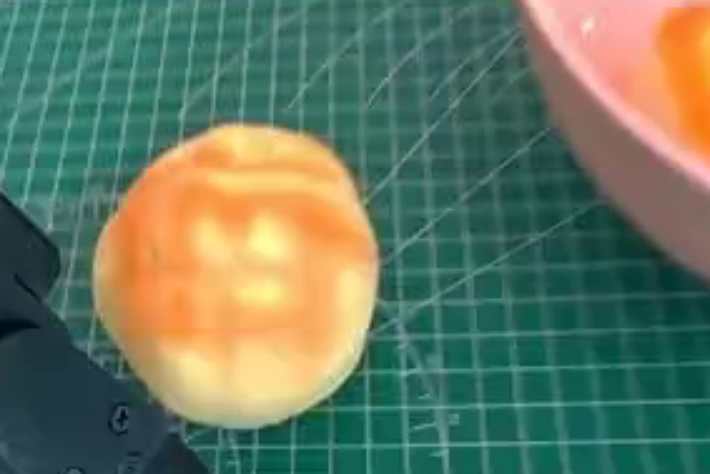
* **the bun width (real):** 2.9in
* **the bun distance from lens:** 9.3in
